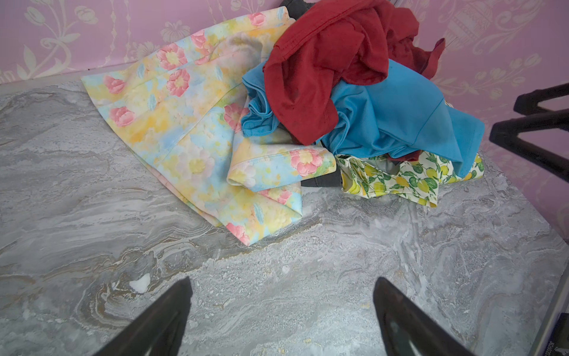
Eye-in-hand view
### If this photo were flipped left-to-right, on which side would the fabric @ (398, 119) appear, right or left?
left

### Suppose the pastel floral cloth @ (170, 104) moved straight down the image without any sideways drift. Would it end up in the right half of the frame?
no

